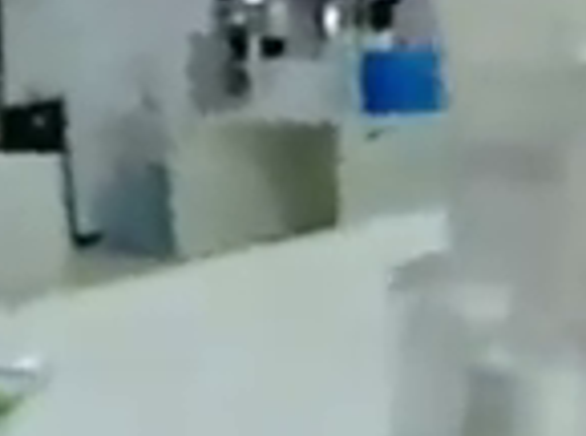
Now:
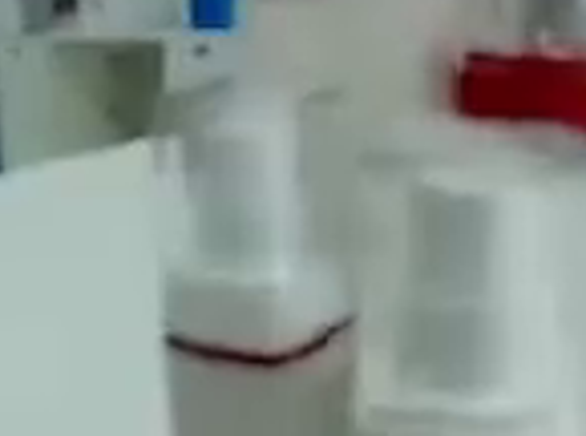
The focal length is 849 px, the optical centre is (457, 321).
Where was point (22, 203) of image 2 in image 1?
[211, 294]
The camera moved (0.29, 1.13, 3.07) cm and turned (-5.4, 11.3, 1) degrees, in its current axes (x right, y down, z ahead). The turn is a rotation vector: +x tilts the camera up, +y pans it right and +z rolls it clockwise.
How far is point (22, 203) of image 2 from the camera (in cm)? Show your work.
In image 1: (211, 294)
Lens distortion: too large to triangulate
Depth ~ 55.2 cm
